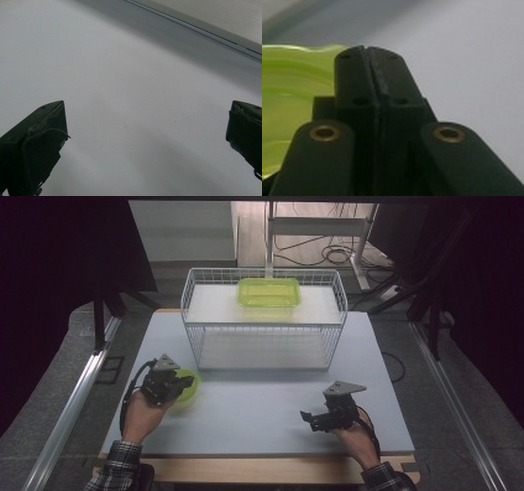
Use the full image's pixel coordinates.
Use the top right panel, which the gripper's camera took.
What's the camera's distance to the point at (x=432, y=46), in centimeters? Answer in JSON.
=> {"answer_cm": 22.5}
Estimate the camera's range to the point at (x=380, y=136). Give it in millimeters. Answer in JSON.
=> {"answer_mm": 88}
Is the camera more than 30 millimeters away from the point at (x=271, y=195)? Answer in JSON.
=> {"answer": true}
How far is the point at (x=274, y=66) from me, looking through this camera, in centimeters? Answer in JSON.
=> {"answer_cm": 14.7}
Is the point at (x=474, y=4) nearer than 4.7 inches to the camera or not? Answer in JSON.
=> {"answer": false}
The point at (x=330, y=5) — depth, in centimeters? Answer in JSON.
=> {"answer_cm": 22.7}
